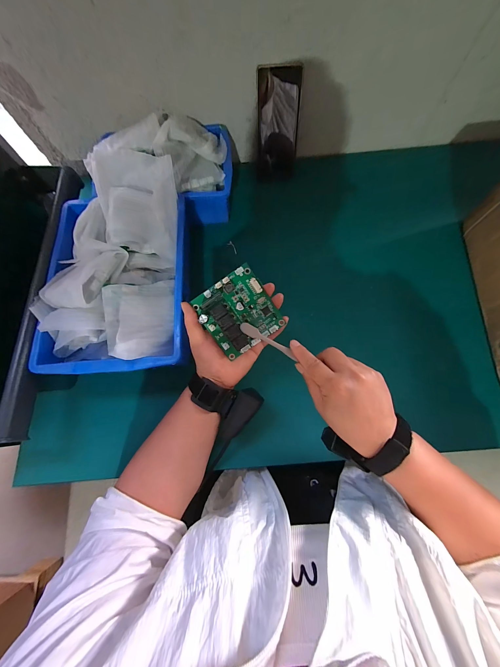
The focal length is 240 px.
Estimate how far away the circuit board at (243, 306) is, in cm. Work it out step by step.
Opposite edges: (216, 282), (257, 343)
Actual size: about 9.2 cm
Size in pixels = sqrt((257 - 216)^2 + (343 - 282)^2) = 73 px
Depth = focal length * actual size / size in pixels = 240 * 9.2 / 73 = 30.2 cm
